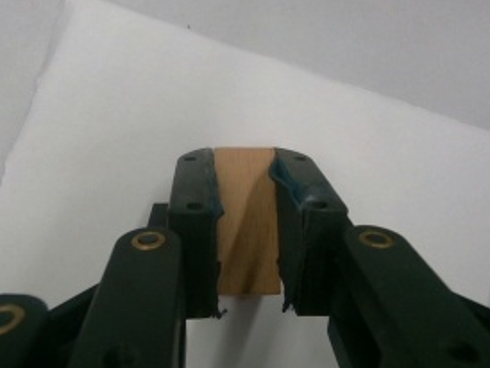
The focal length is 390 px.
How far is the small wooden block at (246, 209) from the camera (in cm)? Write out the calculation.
Real span ≈ 3.8 cm
Opposite edges: (245, 148), (249, 293)
Apparent span = sqrt((249 - 245)^2 + (293 - 148)^2) = 145 px
Depth = focal length * real span / apparent span = 390 * 3.8 / 145 = 10.2 cm
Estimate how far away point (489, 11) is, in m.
0.135
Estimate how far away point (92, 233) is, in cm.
11.2
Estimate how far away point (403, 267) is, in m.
0.070
